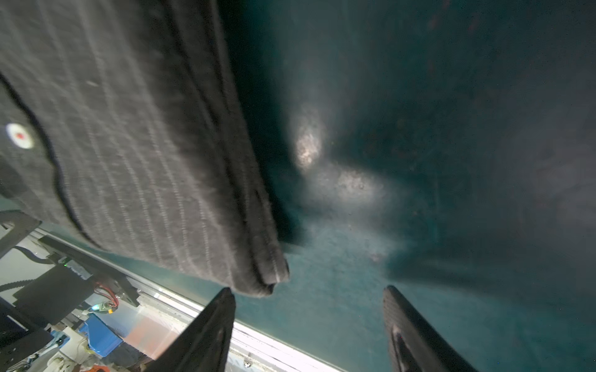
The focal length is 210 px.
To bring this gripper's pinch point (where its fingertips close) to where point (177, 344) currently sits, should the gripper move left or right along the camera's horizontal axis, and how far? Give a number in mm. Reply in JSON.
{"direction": "left", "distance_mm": 38}

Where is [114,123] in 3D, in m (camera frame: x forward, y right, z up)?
(0.075, -0.068, 0.019)

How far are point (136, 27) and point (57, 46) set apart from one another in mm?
37

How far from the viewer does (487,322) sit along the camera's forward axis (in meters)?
0.095

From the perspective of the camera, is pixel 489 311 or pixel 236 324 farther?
pixel 236 324

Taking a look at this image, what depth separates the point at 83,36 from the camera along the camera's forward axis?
0.061 metres

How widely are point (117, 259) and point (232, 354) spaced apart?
18.7cm

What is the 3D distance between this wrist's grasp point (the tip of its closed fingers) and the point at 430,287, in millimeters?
60

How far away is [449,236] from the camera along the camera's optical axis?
8.1 centimetres

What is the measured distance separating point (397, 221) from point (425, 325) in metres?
0.034

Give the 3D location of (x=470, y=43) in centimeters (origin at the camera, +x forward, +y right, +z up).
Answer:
(5.3, 4.2, 3.2)

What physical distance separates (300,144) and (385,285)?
8.1 cm

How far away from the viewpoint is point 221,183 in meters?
0.078

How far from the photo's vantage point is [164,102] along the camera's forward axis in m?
0.061

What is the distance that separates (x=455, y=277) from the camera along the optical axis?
89 millimetres

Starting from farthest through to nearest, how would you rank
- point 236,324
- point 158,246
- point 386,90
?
1. point 236,324
2. point 158,246
3. point 386,90

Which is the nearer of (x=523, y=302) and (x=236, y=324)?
(x=523, y=302)

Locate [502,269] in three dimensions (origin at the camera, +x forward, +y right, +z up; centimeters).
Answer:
(8.0, 7.6, -3.2)

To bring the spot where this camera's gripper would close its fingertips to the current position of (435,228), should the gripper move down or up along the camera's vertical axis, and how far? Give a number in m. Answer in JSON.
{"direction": "up", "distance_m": 0.033}

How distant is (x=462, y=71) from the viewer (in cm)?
5.6

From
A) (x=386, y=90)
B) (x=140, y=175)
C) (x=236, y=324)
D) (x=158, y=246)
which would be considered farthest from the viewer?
(x=236, y=324)

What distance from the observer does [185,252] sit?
0.358 ft

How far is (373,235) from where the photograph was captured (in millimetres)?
95

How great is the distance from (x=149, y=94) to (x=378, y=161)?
7.6cm

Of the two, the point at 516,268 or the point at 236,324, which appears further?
the point at 236,324

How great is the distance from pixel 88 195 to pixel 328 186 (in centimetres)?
12.9

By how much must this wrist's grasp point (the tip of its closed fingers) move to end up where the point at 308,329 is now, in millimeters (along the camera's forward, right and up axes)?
(73, 4, -61)
